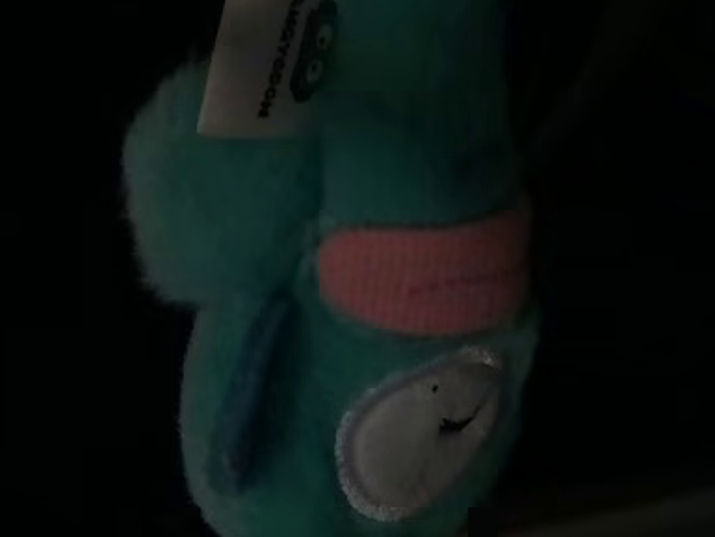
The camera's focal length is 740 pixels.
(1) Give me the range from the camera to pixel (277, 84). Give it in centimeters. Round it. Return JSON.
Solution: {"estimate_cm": 8}
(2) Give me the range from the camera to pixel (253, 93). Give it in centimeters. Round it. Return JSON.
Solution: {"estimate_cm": 8}
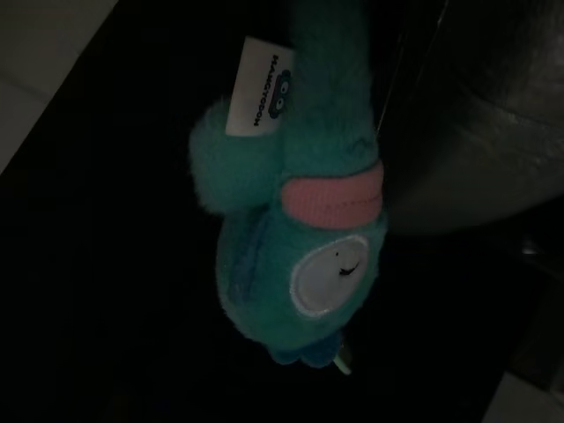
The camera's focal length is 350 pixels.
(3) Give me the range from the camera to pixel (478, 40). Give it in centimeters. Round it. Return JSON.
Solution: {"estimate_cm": 9}
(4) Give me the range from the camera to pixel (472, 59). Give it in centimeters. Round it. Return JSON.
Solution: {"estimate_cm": 10}
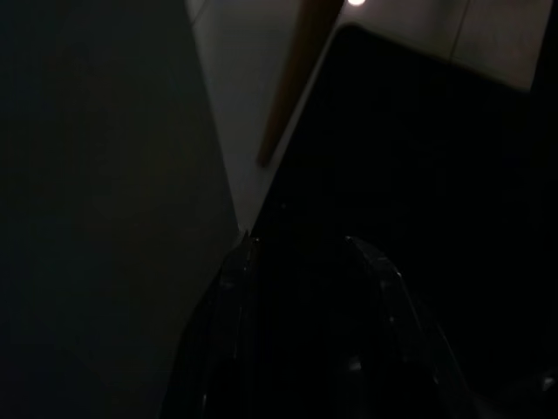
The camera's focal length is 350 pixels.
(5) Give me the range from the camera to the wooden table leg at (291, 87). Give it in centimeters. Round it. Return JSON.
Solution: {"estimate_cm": 52}
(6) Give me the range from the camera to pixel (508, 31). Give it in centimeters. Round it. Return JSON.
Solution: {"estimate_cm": 83}
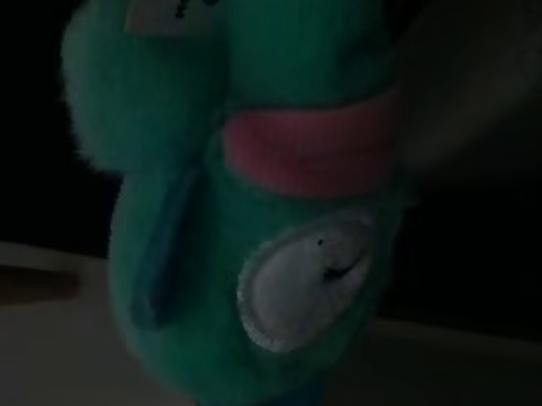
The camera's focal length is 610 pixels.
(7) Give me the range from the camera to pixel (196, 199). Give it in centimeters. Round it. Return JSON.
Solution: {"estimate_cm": 8}
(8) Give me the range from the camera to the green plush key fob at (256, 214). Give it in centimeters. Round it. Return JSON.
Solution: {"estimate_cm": 8}
